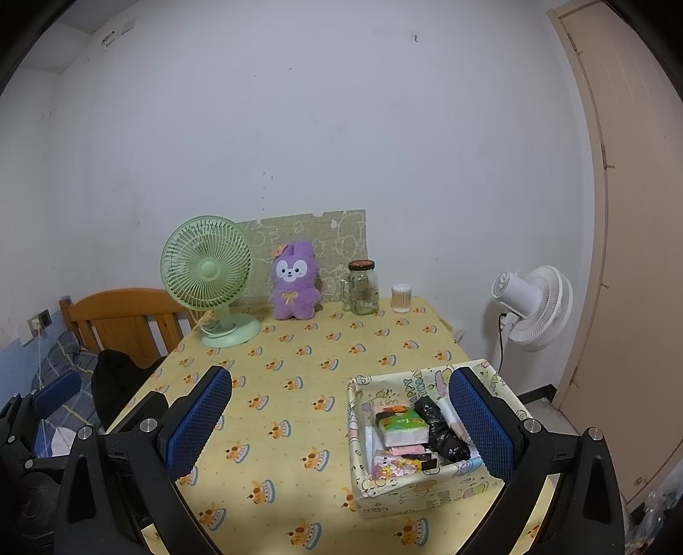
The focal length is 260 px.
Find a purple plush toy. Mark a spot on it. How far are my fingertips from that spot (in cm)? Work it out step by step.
Where the fingertips would meet: pixel (341, 366), depth ≈ 12.9 cm
Purple plush toy: pixel (295, 267), depth ≈ 73.2 cm
Forward = object depth - fingertip depth = 73.2 - 12.9 = 60.3 cm
Right of the fingertips ≈ -12.6 cm
Down from the fingertips ≈ -11.3 cm
Distance = √(forward² + right² + down²) = √(60.3² + (-12.6)² + (-11.3)²) = 62.6 cm
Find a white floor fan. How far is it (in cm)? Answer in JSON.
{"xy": [537, 301], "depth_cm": 65.5}
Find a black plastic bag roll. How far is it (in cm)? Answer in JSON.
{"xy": [444, 442], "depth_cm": 25.6}
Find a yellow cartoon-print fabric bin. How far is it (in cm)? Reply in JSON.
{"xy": [383, 496], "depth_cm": 18.2}
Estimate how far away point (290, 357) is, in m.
0.57
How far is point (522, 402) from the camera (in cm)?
109.0
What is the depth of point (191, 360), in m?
0.56
